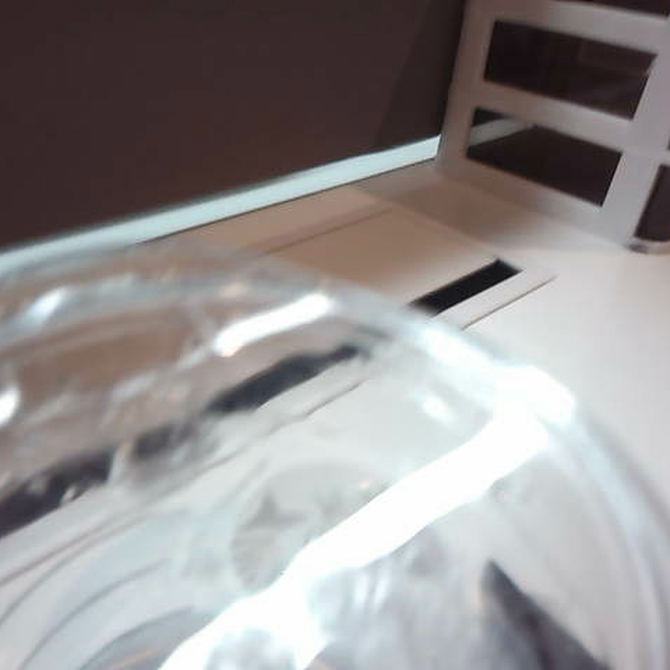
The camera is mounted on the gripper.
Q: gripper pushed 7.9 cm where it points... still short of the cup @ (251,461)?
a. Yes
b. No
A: a
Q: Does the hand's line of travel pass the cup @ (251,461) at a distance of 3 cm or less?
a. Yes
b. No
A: b
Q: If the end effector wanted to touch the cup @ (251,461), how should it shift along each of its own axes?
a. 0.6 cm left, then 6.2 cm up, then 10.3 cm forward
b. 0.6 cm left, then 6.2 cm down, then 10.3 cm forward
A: b
